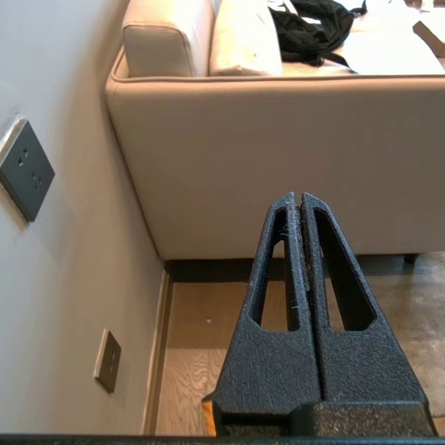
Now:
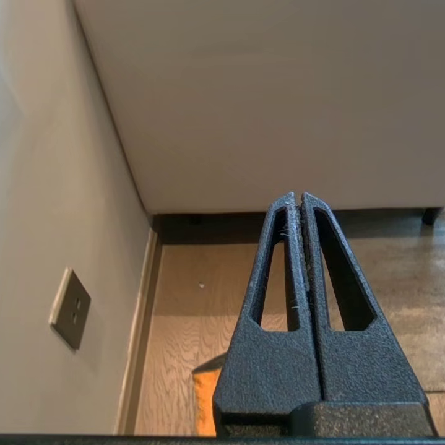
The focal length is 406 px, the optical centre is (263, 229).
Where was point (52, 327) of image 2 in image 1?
[96, 379]
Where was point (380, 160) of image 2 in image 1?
[363, 219]
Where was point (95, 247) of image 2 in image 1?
[123, 305]
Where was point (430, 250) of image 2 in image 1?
[410, 288]
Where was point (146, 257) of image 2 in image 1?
[160, 297]
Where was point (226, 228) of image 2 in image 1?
[230, 266]
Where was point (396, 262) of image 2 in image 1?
[380, 299]
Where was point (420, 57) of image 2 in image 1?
[393, 146]
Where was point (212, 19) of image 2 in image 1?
[220, 123]
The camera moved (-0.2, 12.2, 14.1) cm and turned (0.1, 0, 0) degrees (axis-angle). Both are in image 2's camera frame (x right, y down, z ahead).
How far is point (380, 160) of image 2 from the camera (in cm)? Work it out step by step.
Match in image 1: (363, 219)
Lens distortion: small
Without the rotation = (363, 219) rotated by (-0.1, 0, 0) degrees = (363, 220)
Disparity in y = 220 − 160 = 60 px
Pixels from centre = 220 − 229 = -9 px
Depth = (focal length × move down − pixels from centre × move ahead) ÷ disparity = (406 × 12.2 − (-9) × 14.1) ÷ 60 = (4953.2 − (-126.9)) ÷ 60 = 5080.1 ÷ 60 = 84.7 cm
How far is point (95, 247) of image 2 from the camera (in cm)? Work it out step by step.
Match in image 1: (123, 305)
Lens distortion: small
Without the rotation = (123, 305) rotated by (-0.1, 0, 0) degrees = (123, 306)
Disparity in y = 306 − 247 = 59 px
Pixels from centre = 306 − 229 = 77 px
Depth = (focal length × move down − pixels from centre × move ahead) ÷ disparity = (406 × 12.2 − 77 × 14.1) ÷ 59 = (4953.2 − 1085.7) ÷ 59 = 3867.5 ÷ 59 = 65.6 cm
